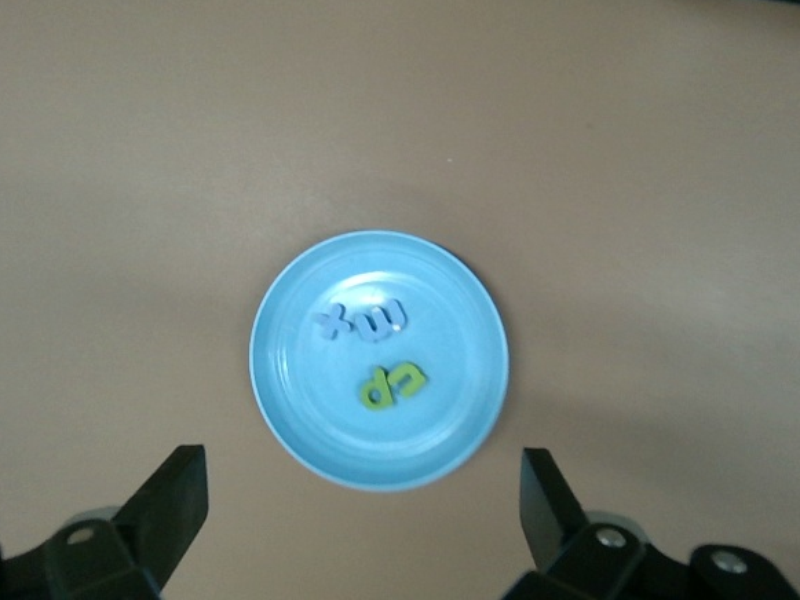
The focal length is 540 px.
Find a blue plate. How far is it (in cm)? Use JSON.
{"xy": [379, 352], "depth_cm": 42.5}
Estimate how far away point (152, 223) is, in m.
0.452
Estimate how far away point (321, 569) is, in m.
0.442
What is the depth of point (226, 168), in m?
0.443
